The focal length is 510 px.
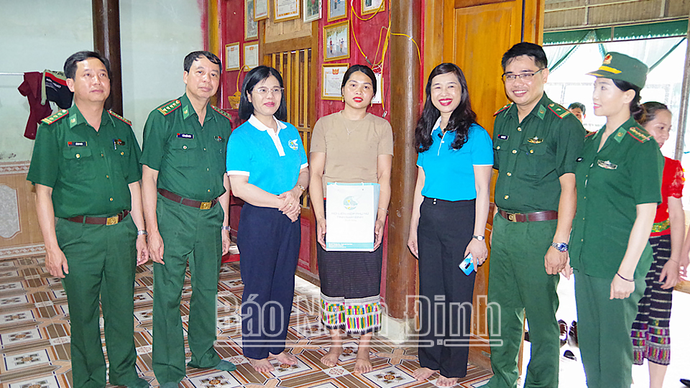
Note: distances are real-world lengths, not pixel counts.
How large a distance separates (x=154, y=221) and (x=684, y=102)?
209 inches

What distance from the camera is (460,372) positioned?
273 cm

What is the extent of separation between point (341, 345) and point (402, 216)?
860 mm

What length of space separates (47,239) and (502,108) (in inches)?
87.8

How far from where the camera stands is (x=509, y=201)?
2.39m

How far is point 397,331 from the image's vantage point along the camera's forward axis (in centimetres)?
332

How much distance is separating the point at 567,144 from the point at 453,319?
1.06 m

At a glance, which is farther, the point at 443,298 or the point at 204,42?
the point at 204,42

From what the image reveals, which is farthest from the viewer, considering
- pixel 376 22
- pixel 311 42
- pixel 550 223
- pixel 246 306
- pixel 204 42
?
pixel 204 42

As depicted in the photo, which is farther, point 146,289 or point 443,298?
point 146,289

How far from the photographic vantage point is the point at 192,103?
265 centimetres

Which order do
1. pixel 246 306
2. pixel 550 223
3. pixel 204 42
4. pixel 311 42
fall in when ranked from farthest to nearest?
pixel 204 42
pixel 311 42
pixel 246 306
pixel 550 223

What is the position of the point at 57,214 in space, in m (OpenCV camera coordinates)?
(-1.33, 0.09, 2.38)

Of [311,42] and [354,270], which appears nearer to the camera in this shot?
[354,270]

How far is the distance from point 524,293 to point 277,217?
4.20 feet

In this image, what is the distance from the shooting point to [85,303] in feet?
8.07

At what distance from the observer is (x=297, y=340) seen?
3365 millimetres

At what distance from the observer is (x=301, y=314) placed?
3.83 metres

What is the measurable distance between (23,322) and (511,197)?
3.41m

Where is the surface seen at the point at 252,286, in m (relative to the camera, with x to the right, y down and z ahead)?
(-0.50, 0.50, 2.76)

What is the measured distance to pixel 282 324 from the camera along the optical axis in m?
2.86

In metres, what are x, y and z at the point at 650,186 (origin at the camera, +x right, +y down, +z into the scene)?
(1.09, -0.03, 1.83)

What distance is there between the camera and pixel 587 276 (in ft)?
6.66
